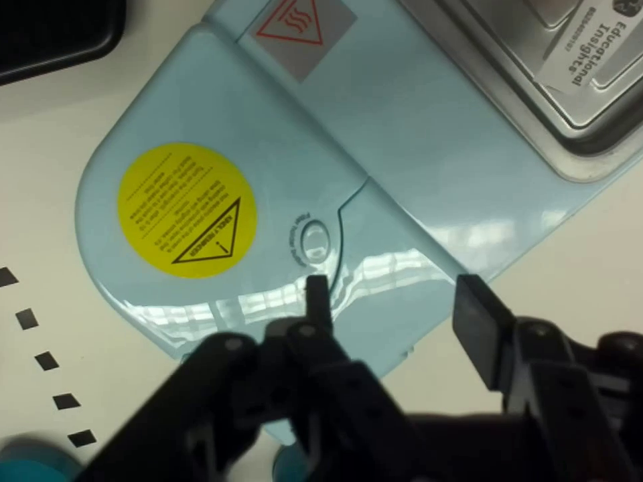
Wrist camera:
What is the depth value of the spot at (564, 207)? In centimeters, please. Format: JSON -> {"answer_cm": 22.6}
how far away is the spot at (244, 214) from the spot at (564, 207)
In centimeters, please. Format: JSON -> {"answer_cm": 14.5}
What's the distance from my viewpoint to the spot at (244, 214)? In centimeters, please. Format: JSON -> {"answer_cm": 22.2}
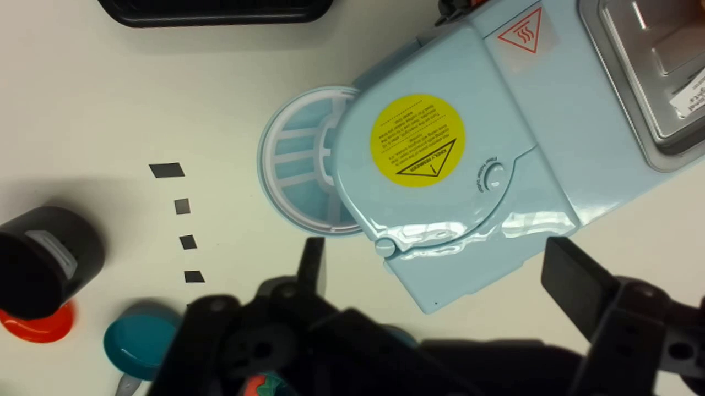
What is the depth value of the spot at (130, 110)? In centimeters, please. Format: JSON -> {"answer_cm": 47.1}
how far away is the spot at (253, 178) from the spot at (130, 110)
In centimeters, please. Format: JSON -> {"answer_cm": 15.8}
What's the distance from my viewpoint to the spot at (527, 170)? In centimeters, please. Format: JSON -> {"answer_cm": 28.4}
